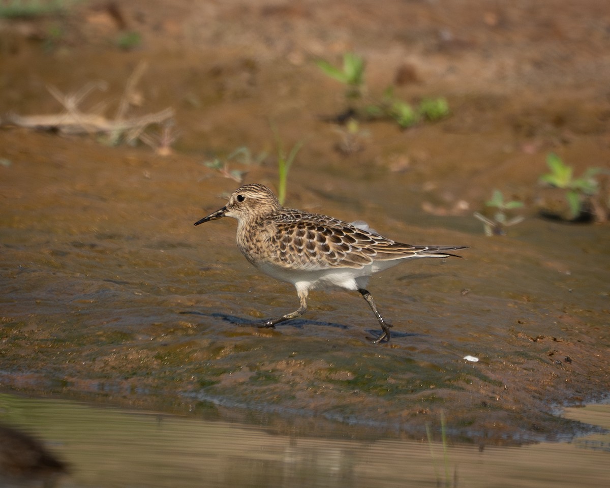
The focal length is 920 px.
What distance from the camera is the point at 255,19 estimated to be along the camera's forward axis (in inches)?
797

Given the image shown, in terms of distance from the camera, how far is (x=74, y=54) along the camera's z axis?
59.4ft

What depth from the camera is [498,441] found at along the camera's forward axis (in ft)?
18.5

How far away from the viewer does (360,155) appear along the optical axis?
1515cm

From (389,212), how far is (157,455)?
7.45 m

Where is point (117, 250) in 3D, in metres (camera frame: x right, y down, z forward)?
(-1.81, 0.06, 8.92)

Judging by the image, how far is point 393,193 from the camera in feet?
43.9

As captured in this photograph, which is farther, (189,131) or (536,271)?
(189,131)

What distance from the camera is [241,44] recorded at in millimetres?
18969

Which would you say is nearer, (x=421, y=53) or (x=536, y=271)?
(x=536, y=271)

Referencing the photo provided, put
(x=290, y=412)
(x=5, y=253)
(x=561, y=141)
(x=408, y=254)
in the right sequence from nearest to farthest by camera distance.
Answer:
(x=290, y=412) < (x=408, y=254) < (x=5, y=253) < (x=561, y=141)

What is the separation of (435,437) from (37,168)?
6.87 metres

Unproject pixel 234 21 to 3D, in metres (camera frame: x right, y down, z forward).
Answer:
(-1.53, -4.83, 20.06)

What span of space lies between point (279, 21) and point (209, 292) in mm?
13272

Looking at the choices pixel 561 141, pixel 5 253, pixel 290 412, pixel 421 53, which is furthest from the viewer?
pixel 421 53

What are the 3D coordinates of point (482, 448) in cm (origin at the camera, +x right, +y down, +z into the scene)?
(105, 121, 545)

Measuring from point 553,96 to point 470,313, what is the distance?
9.15 metres

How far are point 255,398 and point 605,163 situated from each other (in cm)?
934

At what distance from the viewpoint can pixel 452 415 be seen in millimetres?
5953

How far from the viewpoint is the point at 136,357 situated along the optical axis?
6633 mm

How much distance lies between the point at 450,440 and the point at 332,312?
2536 mm

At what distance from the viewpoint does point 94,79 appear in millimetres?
17422
